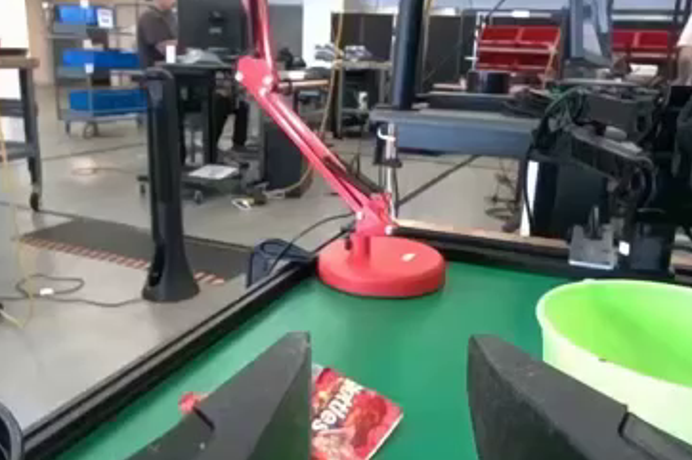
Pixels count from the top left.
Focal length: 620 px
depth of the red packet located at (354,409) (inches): 16.1
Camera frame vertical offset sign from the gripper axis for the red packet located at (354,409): down
